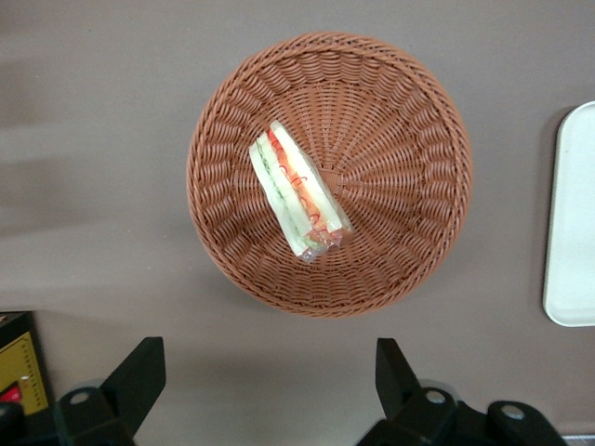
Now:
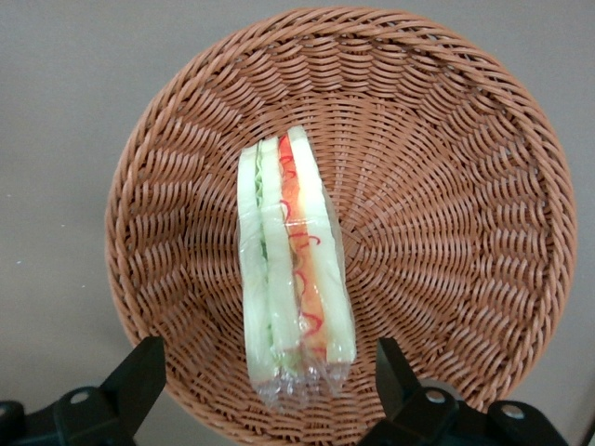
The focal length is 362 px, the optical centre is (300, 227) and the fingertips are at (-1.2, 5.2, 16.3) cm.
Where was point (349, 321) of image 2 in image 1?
[333, 210]
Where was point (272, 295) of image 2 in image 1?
[291, 213]
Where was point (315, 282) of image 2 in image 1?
[310, 198]
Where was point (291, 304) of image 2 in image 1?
[302, 213]
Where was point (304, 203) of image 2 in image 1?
[292, 162]
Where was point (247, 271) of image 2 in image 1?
[275, 208]
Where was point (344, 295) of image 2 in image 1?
[328, 199]
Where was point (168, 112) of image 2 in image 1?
[202, 144]
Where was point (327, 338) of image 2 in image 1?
[325, 221]
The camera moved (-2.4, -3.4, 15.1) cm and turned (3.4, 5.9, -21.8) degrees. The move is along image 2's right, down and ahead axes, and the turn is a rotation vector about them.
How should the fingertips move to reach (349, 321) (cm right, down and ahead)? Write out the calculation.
Match in image 1: (333, 210)
Lens distortion: small
Corrected for the turn = (333, 210) rotated by (-3.4, -5.9, 21.8) degrees = (296, 237)
Shift in y = 237 − 321 = -84 px
Pixels from centre = 237 − 227 = 10 px
Depth = (focal length × move down − pixels from centre × move ahead) ÷ shift = (362 × (-3.4) − 10 × 15.1) ÷ (-84) = (-1230.8 − 151) ÷ (-84) = -1381.8 ÷ (-84) = 16.4 cm
Right of the camera = (x − centre x) × depth ÷ focal length = (349 − 300) × 16.4 ÷ 362 = 2.2 cm
Down from the camera = (y − centre y) × depth ÷ focal length = (321 − 227) × 16.4 ÷ 362 = 4.3 cm
From the fingertips = (right, down, depth) − fingertips = (2.2, 4.3, 16.4) − (-1.2, 5.2, 16.3) = (3.4, -0.9, 0.1) cm
If I closed now, would that point be between the fingertips? maybe
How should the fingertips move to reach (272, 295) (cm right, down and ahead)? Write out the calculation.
Match in image 1: (291, 213)
Lens distortion: small
Corrected for the turn = (291, 213) rotated by (-3.4, -5.9, 21.8) degrees = (256, 225)
Shift in y = 225 − 295 = -70 px
Pixels from centre = 225 − 227 = -2 px
Depth = (focal length × move down − pixels from centre × move ahead) ÷ shift = (362 × (-3.4) − (-2) × 15.1) ÷ (-70) = (-1230.8 − (-30.2)) ÷ (-70) = -1200.6 ÷ (-70) = 17.2 cm
Right of the camera = (x − centre x) × depth ÷ focal length = (272 − 300) × 17.2 ÷ 362 = -1.3 cm
Down from the camera = (y − centre y) × depth ÷ focal length = (295 − 227) × 17.2 ÷ 362 = 3.2 cm
From the fingertips = (right, down, depth) − fingertips = (-1.3, 3.2, 17.2) − (-1.2, 5.2, 16.3) = (-0.1, -2.0, 0.9) cm
If I closed now, would that point be between the fingertips? no
